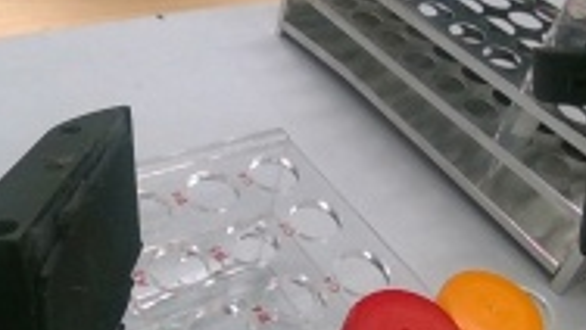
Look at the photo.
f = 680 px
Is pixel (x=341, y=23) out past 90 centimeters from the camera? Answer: No.
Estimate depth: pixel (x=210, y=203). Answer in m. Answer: 0.213 meters.
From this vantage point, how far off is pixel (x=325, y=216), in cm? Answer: 22.0 centimeters.
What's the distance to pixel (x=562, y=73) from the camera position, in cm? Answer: 27.4 centimeters.
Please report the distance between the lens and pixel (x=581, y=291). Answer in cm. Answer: 31.5 centimeters.
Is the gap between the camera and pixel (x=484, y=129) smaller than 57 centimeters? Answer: Yes.
